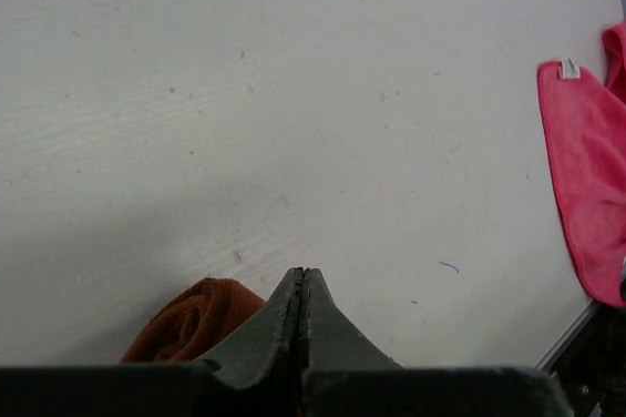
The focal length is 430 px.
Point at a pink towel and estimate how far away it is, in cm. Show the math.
Position in the image: (608, 143)
Edges: (607, 30), (607, 303)
Size in the image = 303 - 30 = 273 px
Physical size ≈ 31.4 cm
Distance = focal length × physical size / size in the image = 430 × 31.4 / 273 = 49.5 cm
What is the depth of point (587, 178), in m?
0.454
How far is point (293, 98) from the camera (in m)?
0.246
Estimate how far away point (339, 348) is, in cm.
8.1
